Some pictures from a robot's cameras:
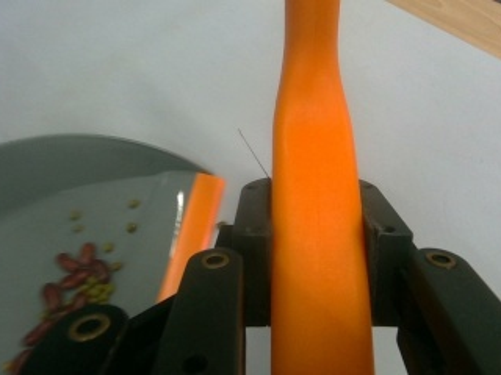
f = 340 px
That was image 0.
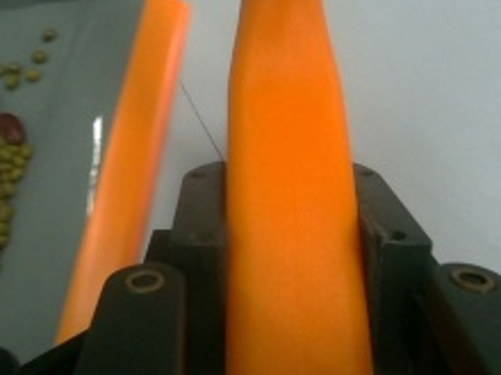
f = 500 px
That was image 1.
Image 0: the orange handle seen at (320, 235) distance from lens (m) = 0.080
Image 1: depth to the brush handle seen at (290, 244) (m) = 0.082
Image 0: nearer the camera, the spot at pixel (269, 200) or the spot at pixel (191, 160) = spot at pixel (269, 200)
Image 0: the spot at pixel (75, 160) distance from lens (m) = 0.224
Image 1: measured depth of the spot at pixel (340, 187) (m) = 0.087
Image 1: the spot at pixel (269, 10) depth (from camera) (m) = 0.104
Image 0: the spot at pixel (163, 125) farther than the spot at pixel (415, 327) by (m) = 0.164
